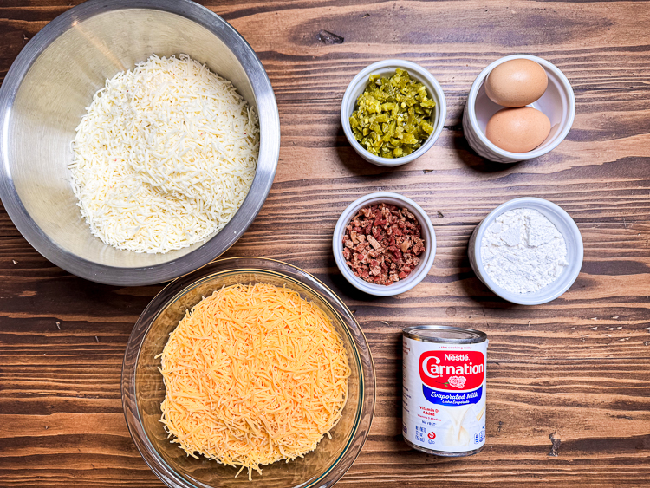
[request] What gripper opening do I need for the white ramekin at (x=563, y=230), in meters? A rough figure will do.
[reply] approximately 0.09 m
[request] Camera-wise, the can lid at (x=445, y=334) or the shredded mozzarella cheese at (x=163, y=155), which is closer?
[reply] the shredded mozzarella cheese
[request] What does the shredded mozzarella cheese at (x=163, y=155) measure across, in meters? A rough figure will do.
[reply] approximately 0.16 m
